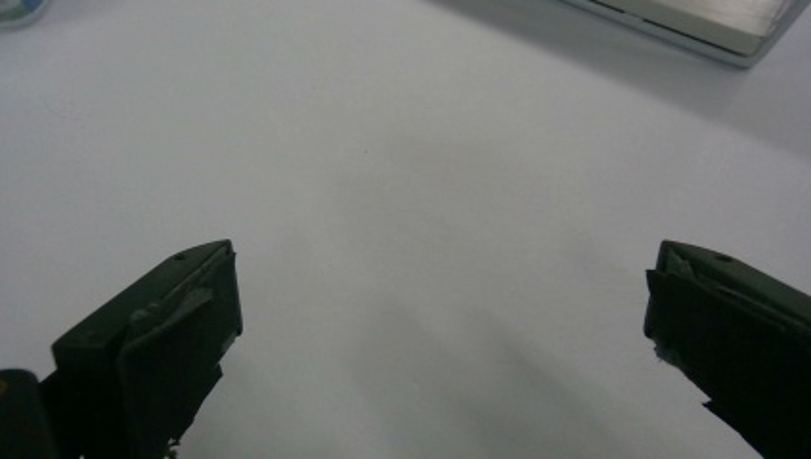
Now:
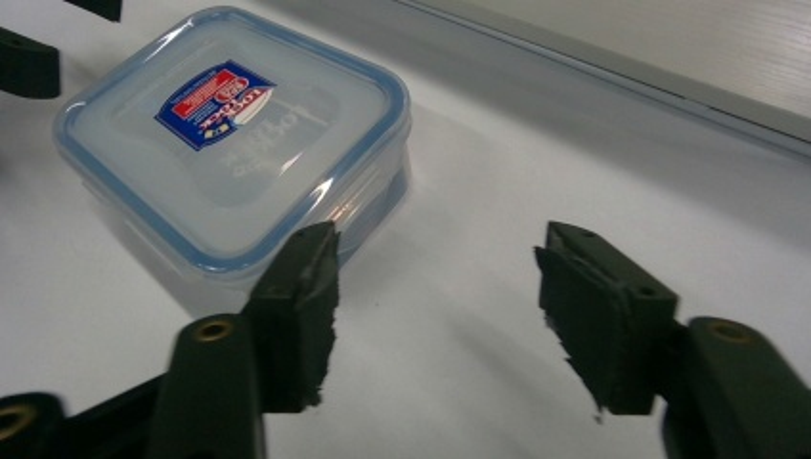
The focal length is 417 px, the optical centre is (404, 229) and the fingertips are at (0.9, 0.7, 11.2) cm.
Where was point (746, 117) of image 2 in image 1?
[674, 27]
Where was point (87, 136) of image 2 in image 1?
out of view
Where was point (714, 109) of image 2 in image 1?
[647, 22]
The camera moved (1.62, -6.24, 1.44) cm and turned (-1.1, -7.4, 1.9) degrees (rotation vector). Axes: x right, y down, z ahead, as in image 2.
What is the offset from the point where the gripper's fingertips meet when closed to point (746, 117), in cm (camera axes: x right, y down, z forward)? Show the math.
Match in image 1: (674, 27)
Lens distortion: small
Corrected for the turn = (674, 27) rotated by (1.1, 7.4, -1.9) degrees = (753, -15)
Disparity in y = -15 - 117 = -132 px
Pixels from centre = -15 - 229 = -244 px
Depth = (focal length × move down - pixels from centre × move ahead) / disparity = (417 × (-6.24) - (-244) × 1.44) / (-132) = (-2602.08 - (-351.36)) / (-132) = -2250.72 / (-132) = 17.1 cm
Right of the camera ≈ 14.2 cm
Down from the camera ≈ -4.6 cm
From the fingertips = (right, down, depth) - fingertips = (14.2, -4.6, 17.1) - (0.9, 0.7, 11.2) = (13.3, -5.3, 5.9) cm
Between the fingers? no
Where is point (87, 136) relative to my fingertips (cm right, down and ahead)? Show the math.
Match in image 1: out of view, so can't triangulate
Estimated depth ≈ 15.3 cm
Right of the camera ≈ -11.8 cm
Down from the camera ≈ -3.4 cm
From the fingertips = (right, down, depth) - fingertips = (-11.8, -3.4, 15.3) - (0.9, 0.7, 11.2) = (-12.7, -4.1, 4.1) cm
Between the fingers? no
